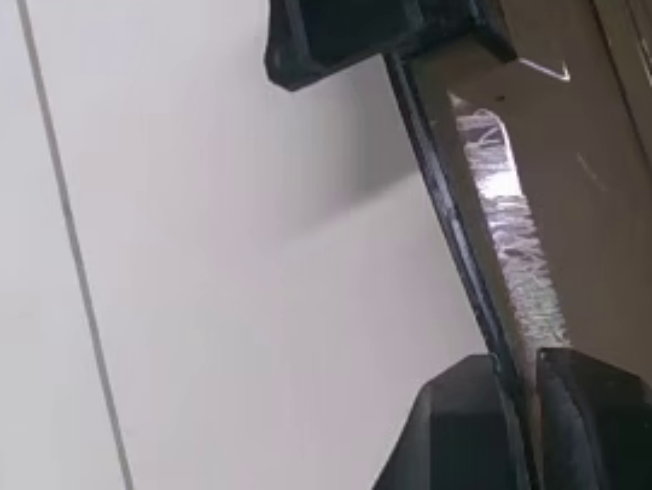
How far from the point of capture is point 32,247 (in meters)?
0.209

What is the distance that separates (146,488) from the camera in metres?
0.188

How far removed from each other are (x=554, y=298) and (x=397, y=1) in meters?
0.041

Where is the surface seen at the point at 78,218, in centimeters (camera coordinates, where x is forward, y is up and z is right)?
(19.8, 0.5, -4.9)

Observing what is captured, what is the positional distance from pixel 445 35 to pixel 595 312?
0.038 metres

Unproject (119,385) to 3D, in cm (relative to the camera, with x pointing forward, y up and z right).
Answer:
(19.2, -2.8, -4.0)

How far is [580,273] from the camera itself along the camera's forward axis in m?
0.112

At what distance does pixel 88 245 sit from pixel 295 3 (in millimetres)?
90

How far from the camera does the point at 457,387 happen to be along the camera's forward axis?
8.6cm

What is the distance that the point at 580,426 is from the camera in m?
0.075

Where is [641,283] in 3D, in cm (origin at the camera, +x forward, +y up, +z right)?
(11.1, -0.5, 3.8)

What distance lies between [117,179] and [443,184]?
3.52 inches

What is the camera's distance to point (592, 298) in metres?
0.112

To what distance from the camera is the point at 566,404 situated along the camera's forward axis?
3.16 inches

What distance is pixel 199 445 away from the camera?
17.7 centimetres

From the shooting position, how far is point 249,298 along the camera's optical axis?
166mm
